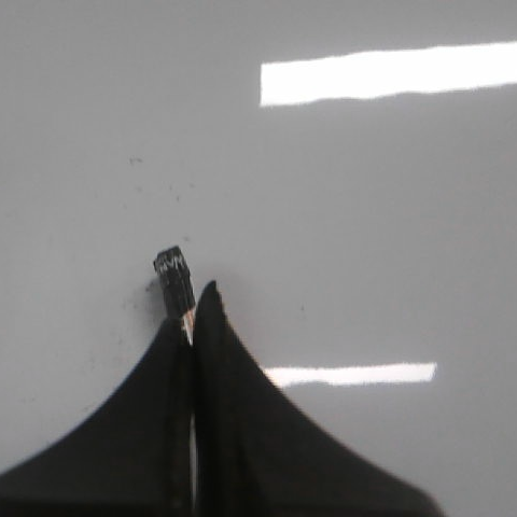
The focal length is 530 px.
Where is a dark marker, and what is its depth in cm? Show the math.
Pixel: (173, 282)
Edge pixels: (165, 299), (192, 292)
Apparent size = √((192 − 165)² + (299 − 292)²) = 28 px
True size ≈ 1.9 cm
Depth = focal length × true size ÷ apparent size = 530 × 1.9 ÷ 28 = 36.0 cm
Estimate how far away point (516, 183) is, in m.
0.36
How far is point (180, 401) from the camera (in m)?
0.10
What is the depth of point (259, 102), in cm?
39.2
